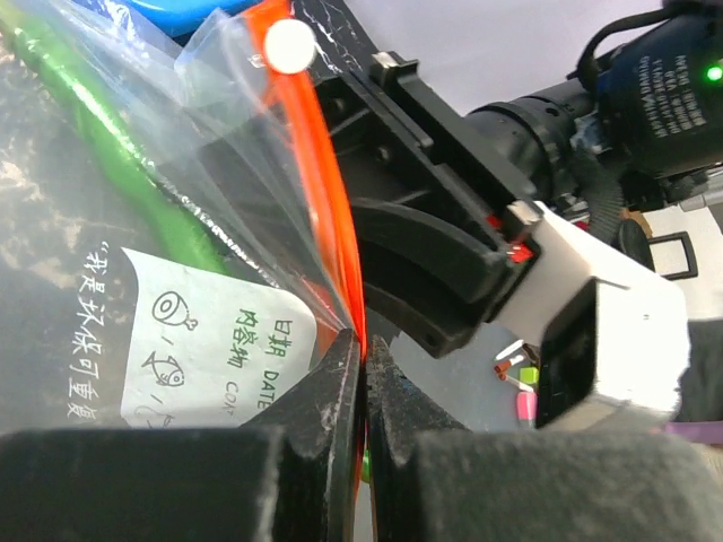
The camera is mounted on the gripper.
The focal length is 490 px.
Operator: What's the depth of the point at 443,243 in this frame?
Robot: About 15.2 cm
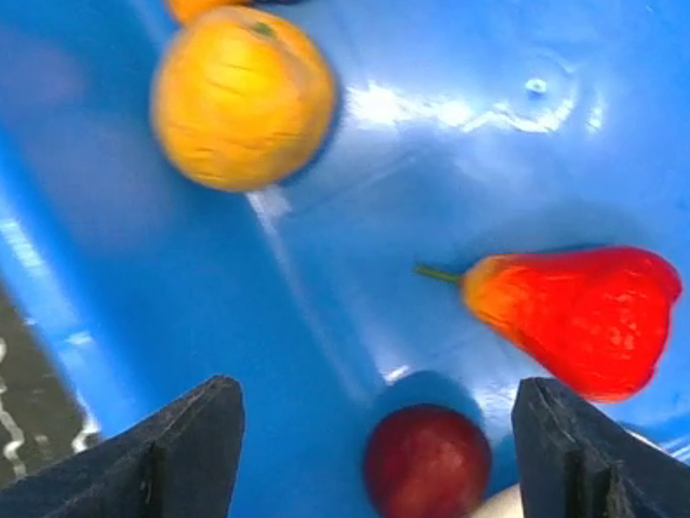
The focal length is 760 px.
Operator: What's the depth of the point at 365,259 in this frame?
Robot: About 30.0 cm
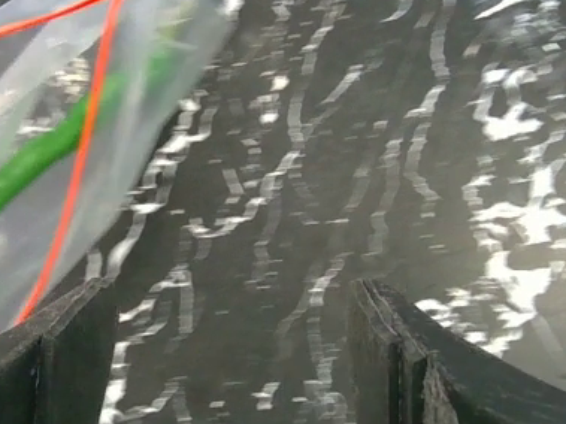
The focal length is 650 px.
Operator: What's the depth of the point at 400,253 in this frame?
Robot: About 35.0 cm
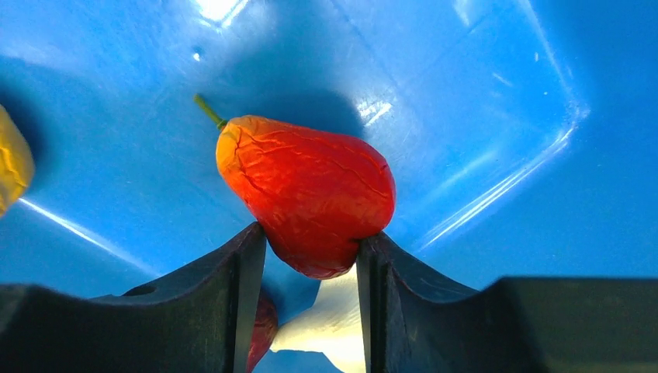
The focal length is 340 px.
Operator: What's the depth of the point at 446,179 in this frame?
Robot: About 18.7 cm
